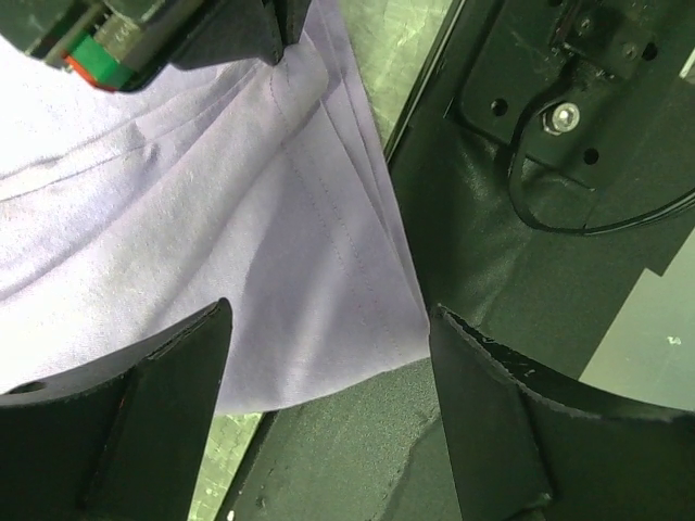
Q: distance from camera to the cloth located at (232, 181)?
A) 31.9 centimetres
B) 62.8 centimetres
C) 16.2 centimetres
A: C
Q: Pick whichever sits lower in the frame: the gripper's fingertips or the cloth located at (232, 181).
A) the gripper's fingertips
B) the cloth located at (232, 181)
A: A
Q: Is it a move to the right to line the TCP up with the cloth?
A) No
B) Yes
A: A
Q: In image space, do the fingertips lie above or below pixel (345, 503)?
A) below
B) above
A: B
